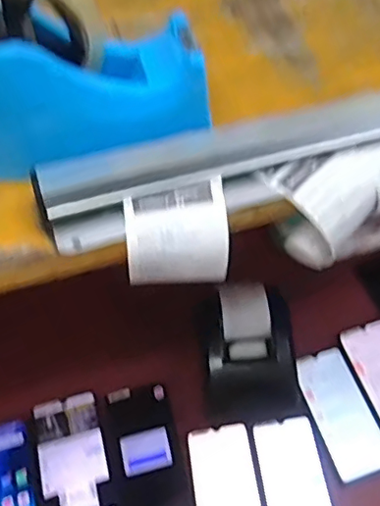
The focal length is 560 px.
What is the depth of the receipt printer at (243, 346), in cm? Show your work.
Endpoints: (250, 283), (250, 424)
Real size ≈ 16.9 cm
Apparent size = 424 - 283 = 141 px
Distance = focal length · real size / apparent size = 560 · 16.9 / 141 = 67.1 cm
